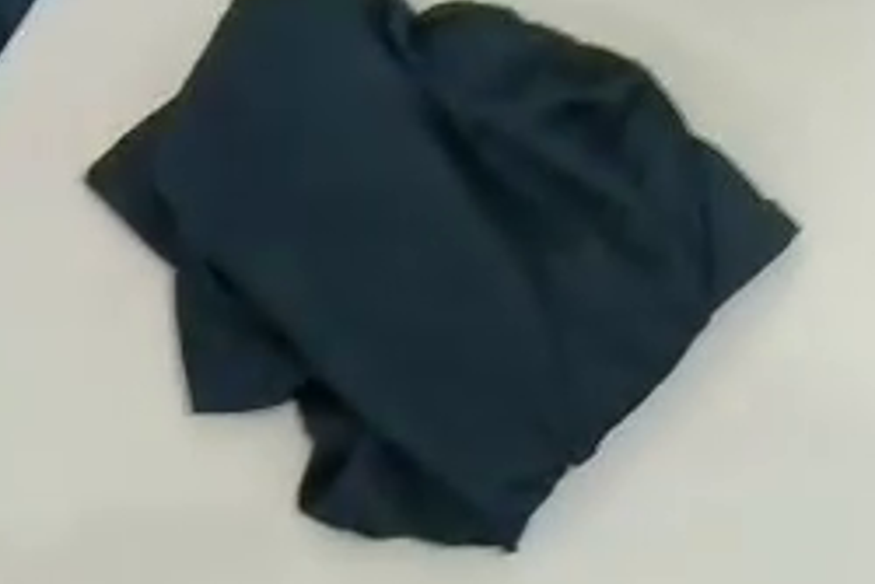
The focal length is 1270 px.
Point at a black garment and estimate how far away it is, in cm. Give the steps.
Pixel: (446, 229)
Endpoints: (208, 49), (618, 420)
Span in pixels = √((618 − 208)² + (420 − 49)²) = 553 px
Actual span ≈ 22.6 cm
Depth = focal length × actual span / span in pixels = 1270 × 22.6 / 553 = 51.9 cm
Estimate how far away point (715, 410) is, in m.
0.520
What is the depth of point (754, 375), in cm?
52.0
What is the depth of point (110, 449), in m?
0.539
